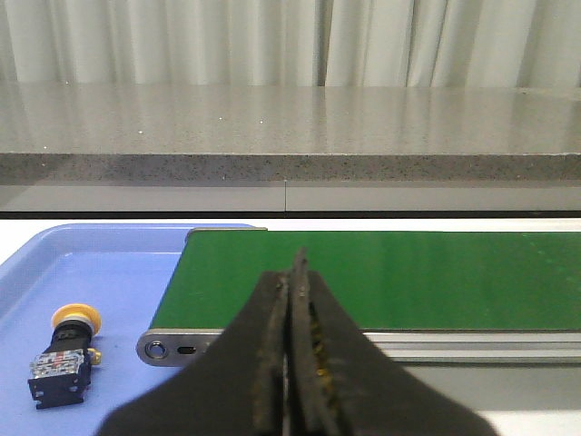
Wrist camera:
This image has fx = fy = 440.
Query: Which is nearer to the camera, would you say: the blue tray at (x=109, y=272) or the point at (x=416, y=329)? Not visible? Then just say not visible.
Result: point at (x=416, y=329)
